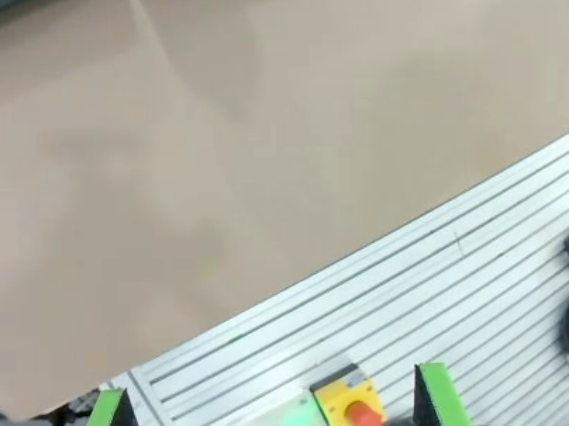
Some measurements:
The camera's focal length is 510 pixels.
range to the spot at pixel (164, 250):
46.1 cm
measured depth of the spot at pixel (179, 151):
45.6 cm
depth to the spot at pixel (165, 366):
61.4 cm
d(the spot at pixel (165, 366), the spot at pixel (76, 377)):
17.8 cm
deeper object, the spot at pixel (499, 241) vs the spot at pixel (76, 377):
The spot at pixel (499, 241)
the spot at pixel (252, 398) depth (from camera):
65.0 cm
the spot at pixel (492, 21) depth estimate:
53.7 cm
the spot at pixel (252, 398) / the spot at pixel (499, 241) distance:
43.4 cm
